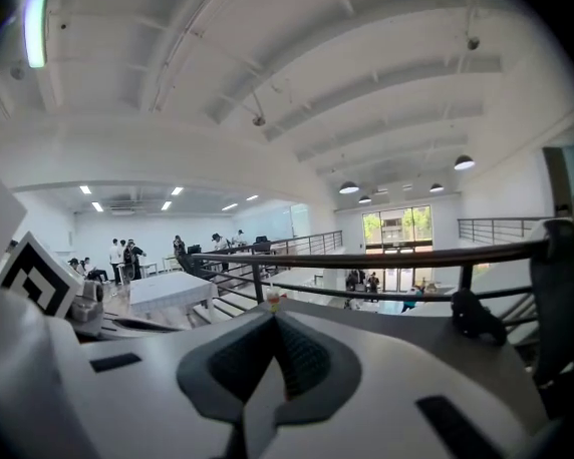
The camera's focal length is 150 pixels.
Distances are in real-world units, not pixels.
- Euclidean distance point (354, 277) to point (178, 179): 7030 mm
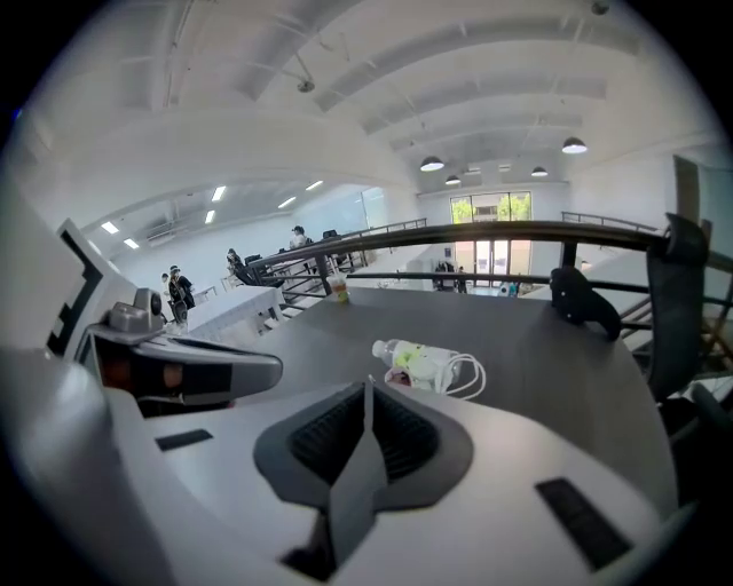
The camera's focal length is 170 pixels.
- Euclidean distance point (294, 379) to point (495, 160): 6870 mm
